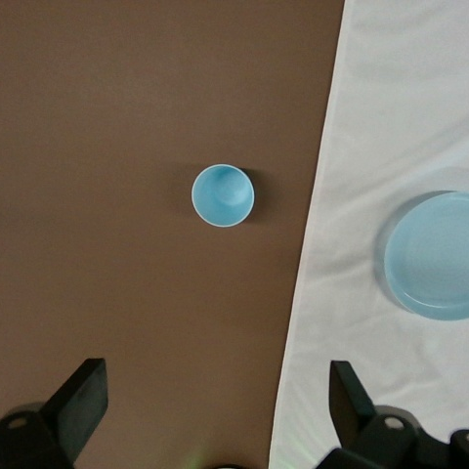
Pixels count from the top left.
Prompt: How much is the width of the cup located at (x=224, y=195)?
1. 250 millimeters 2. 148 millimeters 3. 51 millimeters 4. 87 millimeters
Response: 4. 87 millimeters

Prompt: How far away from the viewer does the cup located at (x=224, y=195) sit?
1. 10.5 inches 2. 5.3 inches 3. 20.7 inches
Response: 3. 20.7 inches

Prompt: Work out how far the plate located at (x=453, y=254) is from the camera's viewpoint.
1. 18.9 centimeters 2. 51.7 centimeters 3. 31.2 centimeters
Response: 2. 51.7 centimeters

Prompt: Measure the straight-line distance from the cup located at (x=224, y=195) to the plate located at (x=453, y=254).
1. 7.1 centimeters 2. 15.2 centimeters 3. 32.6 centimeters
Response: 3. 32.6 centimeters

